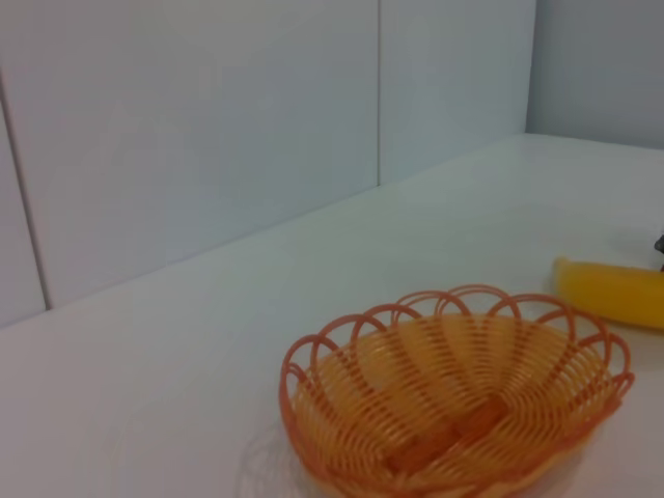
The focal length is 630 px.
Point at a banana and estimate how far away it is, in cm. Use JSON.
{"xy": [611, 293], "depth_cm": 41.1}
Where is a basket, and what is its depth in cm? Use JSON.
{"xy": [457, 416], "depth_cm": 31.6}
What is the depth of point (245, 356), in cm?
38.9
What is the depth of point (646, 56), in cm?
80.9
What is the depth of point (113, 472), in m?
0.30
